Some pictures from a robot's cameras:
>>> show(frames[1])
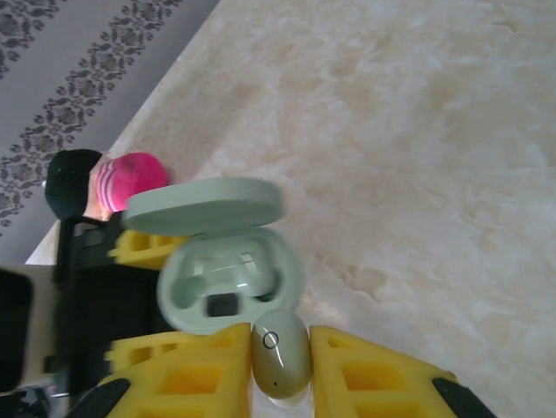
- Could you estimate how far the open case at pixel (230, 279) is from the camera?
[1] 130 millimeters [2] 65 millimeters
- 1
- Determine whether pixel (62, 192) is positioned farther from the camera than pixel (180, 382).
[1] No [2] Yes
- 2
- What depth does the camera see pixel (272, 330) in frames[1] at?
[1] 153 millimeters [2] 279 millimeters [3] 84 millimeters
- 3
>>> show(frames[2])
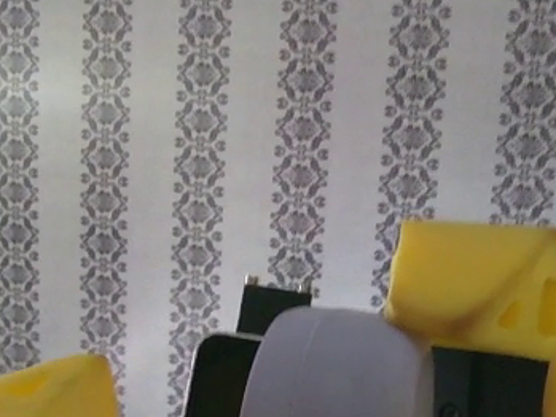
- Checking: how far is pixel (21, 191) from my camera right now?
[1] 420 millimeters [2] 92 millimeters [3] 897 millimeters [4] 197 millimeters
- 3
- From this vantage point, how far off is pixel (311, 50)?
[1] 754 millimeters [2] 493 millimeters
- 1
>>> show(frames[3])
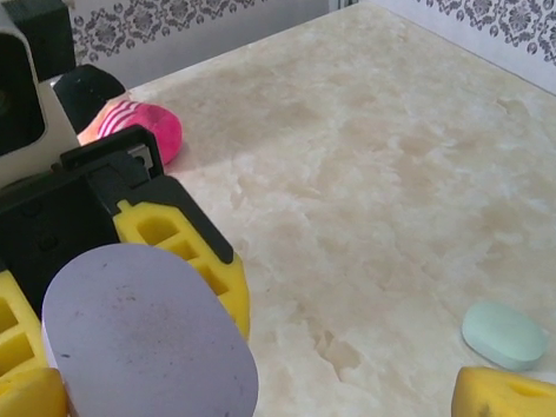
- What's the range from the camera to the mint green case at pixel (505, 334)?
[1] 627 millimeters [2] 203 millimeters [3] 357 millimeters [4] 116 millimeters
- 3
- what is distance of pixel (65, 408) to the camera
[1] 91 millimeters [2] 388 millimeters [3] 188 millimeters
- 1
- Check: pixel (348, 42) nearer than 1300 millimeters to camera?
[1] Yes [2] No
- 1
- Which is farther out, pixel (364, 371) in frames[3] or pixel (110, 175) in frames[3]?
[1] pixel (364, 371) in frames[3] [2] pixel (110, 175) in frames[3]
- 1
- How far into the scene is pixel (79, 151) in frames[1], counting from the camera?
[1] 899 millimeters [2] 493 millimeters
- 2
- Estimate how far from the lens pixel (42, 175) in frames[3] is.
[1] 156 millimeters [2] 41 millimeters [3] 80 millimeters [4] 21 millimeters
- 1
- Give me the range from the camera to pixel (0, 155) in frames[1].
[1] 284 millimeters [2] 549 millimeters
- 2
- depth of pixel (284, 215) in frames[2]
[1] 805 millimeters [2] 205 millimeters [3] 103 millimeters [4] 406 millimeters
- 1
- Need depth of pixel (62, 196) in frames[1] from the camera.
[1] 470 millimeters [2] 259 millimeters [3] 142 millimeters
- 1
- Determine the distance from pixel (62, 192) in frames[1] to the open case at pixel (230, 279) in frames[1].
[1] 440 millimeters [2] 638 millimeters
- 1
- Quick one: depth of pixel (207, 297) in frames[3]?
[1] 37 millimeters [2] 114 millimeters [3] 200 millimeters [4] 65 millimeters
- 2
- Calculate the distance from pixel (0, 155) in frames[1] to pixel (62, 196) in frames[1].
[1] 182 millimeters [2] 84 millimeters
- 1
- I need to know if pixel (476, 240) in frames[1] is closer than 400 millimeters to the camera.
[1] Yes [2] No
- 1
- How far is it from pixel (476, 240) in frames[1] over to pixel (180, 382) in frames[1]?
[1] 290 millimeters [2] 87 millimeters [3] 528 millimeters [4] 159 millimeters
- 1
